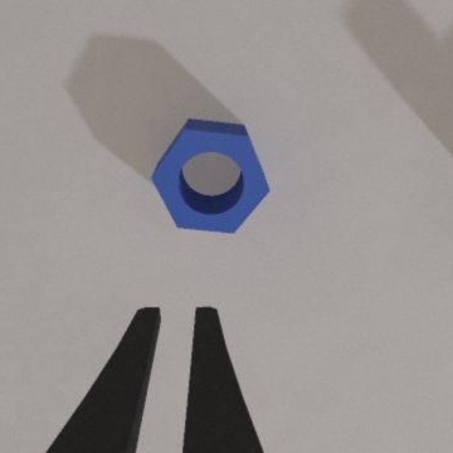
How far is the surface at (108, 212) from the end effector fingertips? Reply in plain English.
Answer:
Straight-line range from the fingertips to the surface at (108, 212): 2.7 inches.
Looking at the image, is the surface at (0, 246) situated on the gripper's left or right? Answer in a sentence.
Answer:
To reach the surface at (0, 246), the hand has to go left.
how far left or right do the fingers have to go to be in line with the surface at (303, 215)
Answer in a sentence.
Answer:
Taken left-right from the claw, the surface at (303, 215) is located 1.6 inches to the right.
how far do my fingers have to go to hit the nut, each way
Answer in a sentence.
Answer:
To bring the fingertips to the nut, the gripper must move 0.2 inches to the right, 0.2 inches up and 2.0 inches forward.
